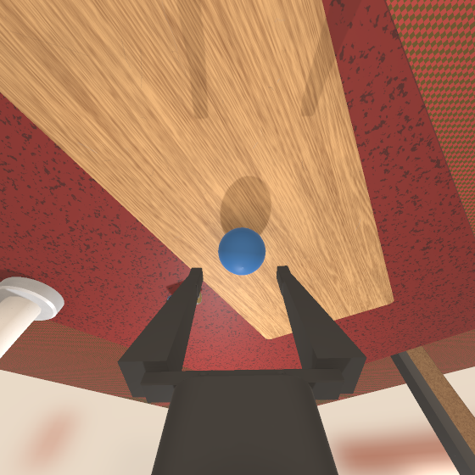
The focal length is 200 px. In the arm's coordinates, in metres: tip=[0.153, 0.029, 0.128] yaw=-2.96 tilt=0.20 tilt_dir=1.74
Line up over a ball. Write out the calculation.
Ball: pixel (242, 251)
Spot straight below the gripper: (239, 245)
Offset right in the image ≈ 0.003 m
Offset up in the image ≈ -0.004 m
Image right, in the arm's axes = (cos(yaw), sin(yaw)) = (cos(-2.96), sin(-2.96)) = (-0.984, -0.181)
Image up, in the arm's axes = (-sin(yaw), cos(yaw)) = (0.181, -0.984)
Move = offset right × image right + offset up × image up = 0.003 × (-0.984, -0.181) + (-0.004) × (0.181, -0.984) = (-0.004, 0.003) m
Target = tip + move = (0.153, 0.029) + (-0.004, 0.003) = (0.149, 0.032) m
Distance to move = √((-0.004)² + 0.003²) = 0.005 m
Lined up before the move (within 0.02 m)? 0.005 < 0.02, so yes
